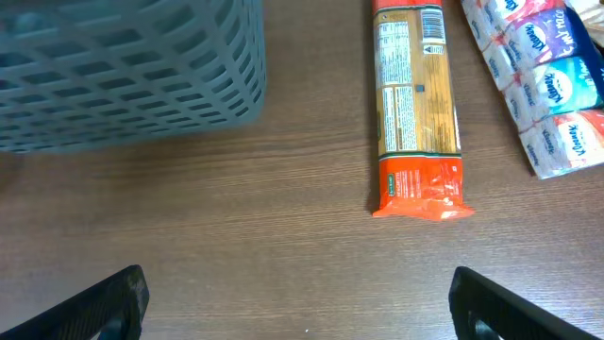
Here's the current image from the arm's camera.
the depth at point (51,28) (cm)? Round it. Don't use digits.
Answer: sixteen centimetres
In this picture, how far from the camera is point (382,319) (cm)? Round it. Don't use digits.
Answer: thirty-two centimetres
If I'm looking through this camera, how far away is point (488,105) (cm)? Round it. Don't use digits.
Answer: thirty-six centimetres
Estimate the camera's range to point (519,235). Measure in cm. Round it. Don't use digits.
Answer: thirty-two centimetres
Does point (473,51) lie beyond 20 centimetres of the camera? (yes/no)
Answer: yes
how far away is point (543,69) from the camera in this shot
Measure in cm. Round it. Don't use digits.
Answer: thirty centimetres
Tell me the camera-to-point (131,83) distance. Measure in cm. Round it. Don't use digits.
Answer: twenty-three centimetres
